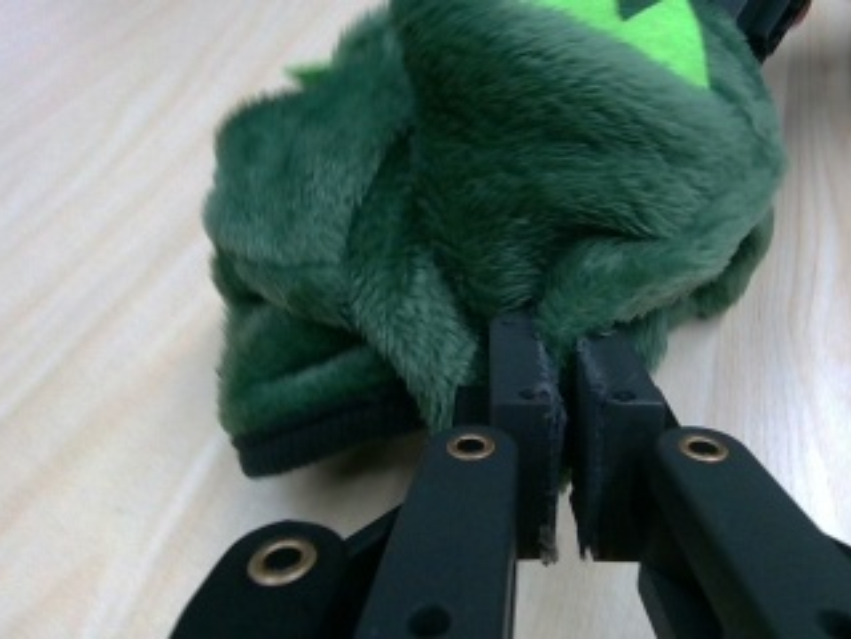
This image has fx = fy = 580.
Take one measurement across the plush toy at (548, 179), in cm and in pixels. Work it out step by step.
Physical size ≈ 12.2 cm
Opposite edges: (214, 268), (775, 120)
Size in pixels = √((775 - 214)² + (268 - 120)²) = 580 px
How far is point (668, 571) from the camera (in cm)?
7.2
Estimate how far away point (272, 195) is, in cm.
11.2
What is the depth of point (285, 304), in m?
0.11
